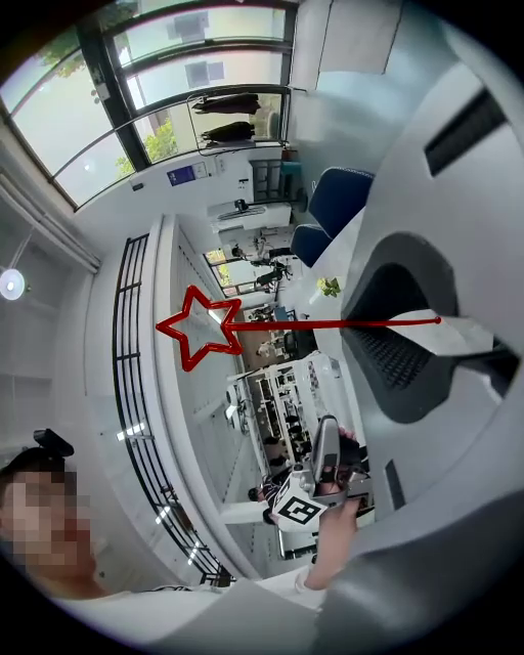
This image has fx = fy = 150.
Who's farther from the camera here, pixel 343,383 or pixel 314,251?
Between pixel 314,251 and pixel 343,383, the one that lies farther from the camera is pixel 343,383.
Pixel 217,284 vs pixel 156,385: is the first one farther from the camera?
yes
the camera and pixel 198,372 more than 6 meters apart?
no
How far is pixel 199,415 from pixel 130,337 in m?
In the real scene, pixel 199,415 and pixel 130,337 are separated by 1.94 meters, point to point.
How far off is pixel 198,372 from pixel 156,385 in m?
Going straight from pixel 156,385 to pixel 198,372 covers 1.48 meters.
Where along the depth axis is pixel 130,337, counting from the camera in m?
Pixel 130,337 has a depth from the camera of 2.32 meters.
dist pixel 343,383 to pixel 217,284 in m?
The straight-line distance between pixel 343,383 and pixel 217,284 is 5.23 meters.
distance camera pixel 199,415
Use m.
The camera sees pixel 199,415 at a depth of 2.54 meters.
